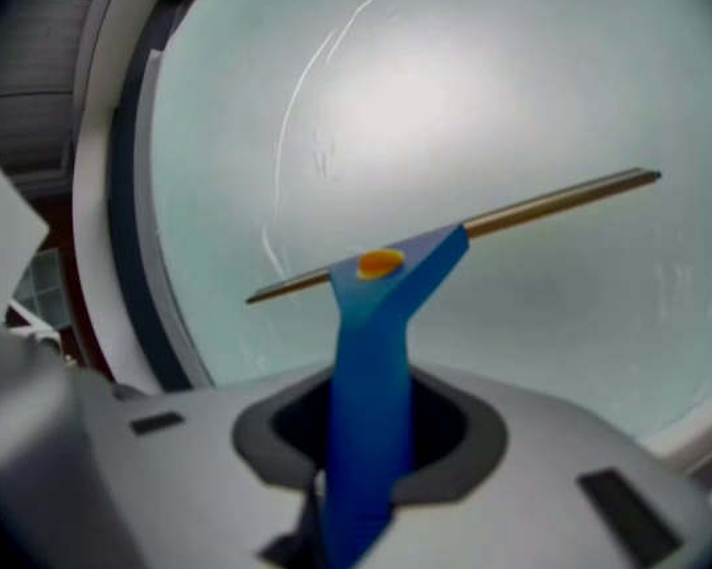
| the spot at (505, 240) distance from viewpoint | 4 inches. |
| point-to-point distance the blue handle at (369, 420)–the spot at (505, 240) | 5 inches. |
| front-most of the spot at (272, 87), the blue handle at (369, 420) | The blue handle at (369, 420). |
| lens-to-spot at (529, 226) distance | 4 inches. |
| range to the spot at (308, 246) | 7 inches. |
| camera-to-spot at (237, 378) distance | 14 inches. |
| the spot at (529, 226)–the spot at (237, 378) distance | 19 inches. |
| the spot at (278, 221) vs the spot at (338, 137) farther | The spot at (278, 221). |
